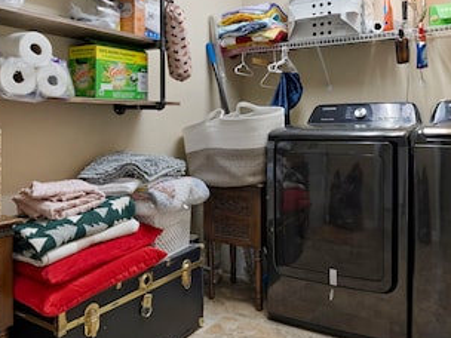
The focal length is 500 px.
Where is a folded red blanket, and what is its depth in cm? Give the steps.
Position in the image: (83, 283)
Endpoints: (21, 303), (165, 255)
Span in the image = sqrt((165 - 21)^2 + (303 - 255)^2) = 152 px
Physical span ≈ 48.4 cm
Distance from the camera = focal length * physical span / span in the image = 500 * 48.4 / 152 = 159.2 cm
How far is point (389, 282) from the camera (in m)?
2.017
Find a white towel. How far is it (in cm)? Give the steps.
Position in the image: (82, 243)
Endpoints: (18, 260), (138, 224)
Span in the image = sqrt((138 - 18)^2 + (260 - 224)^2) = 125 px
Physical span ≈ 43.6 cm
Distance from the camera = focal length * physical span / span in the image = 500 * 43.6 / 125 = 174.4 cm
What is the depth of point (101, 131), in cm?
221.3
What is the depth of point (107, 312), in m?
1.734
